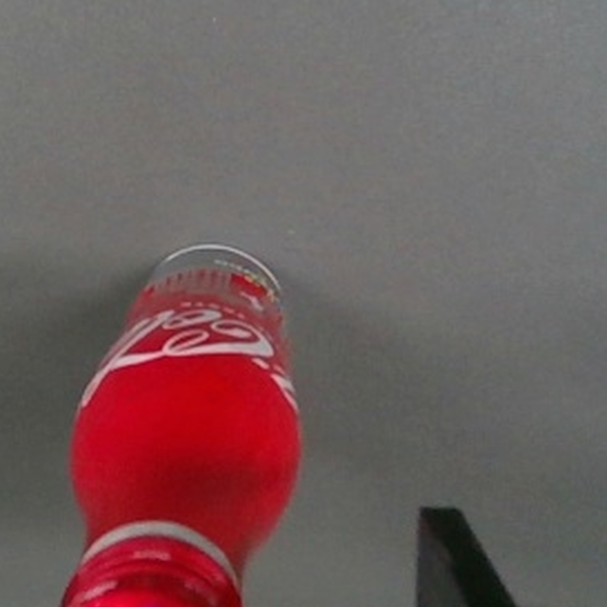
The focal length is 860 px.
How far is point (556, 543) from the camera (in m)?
0.312
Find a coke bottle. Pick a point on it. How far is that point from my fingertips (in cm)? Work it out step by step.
Where the fingertips would meet: at (163, 526), depth ≈ 15.5 cm
Coke bottle: at (176, 556), depth ≈ 12.9 cm
Ahead = object depth - fingertip depth = 12.9 - 15.5 = -2.6 cm
Right of the fingertips ≈ 0.4 cm
Down from the fingertips ≈ -0.4 cm
Distance = √(ahead² + right² + down²) = √((-2.6)² + 0.4² + (-0.4)²) = 2.7 cm
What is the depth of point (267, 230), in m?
0.295
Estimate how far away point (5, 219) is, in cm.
29.6
